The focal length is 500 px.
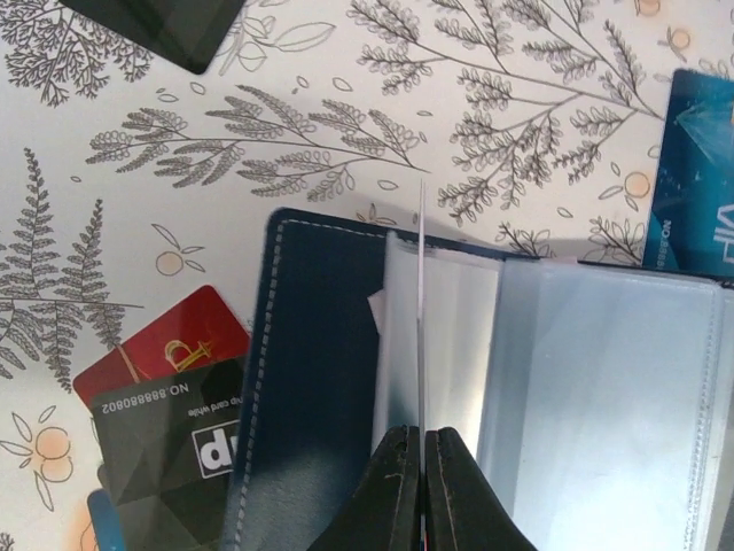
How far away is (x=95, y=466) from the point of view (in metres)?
0.17

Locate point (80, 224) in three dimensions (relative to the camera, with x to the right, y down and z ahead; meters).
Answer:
(-0.092, -0.016, 0.169)

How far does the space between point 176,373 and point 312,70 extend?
0.356 feet

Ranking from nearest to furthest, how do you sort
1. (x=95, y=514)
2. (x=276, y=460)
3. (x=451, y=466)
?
(x=451, y=466) → (x=276, y=460) → (x=95, y=514)

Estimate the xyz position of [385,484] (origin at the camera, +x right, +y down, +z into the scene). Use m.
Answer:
(0.003, 0.029, 0.068)

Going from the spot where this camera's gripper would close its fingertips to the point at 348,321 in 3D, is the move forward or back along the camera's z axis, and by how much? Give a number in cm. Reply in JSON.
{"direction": "forward", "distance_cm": 3.5}

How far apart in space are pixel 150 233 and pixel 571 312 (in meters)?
0.14

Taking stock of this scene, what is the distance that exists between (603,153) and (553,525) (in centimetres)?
12.1

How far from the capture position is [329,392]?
12.9 centimetres

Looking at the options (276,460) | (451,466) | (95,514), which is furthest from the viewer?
(95,514)

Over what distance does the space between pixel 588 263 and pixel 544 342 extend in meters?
0.04

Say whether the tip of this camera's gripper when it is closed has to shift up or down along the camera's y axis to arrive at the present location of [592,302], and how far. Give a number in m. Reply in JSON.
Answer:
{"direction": "up", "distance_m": 0.026}

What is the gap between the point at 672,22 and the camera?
0.16 meters

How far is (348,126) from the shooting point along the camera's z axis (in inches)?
6.56

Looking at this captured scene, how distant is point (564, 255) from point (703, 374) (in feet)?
0.18

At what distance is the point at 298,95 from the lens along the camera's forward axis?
0.550 feet

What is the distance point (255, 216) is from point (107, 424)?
8.0 cm

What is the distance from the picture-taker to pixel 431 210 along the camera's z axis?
0.17m

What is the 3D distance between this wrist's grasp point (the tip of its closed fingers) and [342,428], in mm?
39

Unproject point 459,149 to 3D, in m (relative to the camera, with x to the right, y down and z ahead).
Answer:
(0.031, -0.042, 0.165)

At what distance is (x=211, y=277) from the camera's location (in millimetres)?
166

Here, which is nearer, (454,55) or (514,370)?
(514,370)

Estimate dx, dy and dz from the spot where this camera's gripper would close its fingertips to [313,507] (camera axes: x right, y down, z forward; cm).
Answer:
(-2.5, 2.6, 3.5)

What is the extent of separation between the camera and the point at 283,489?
129 mm

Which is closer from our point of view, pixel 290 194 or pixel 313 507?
pixel 313 507

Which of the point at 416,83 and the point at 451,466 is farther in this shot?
the point at 416,83

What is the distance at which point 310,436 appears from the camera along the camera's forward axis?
12.9cm
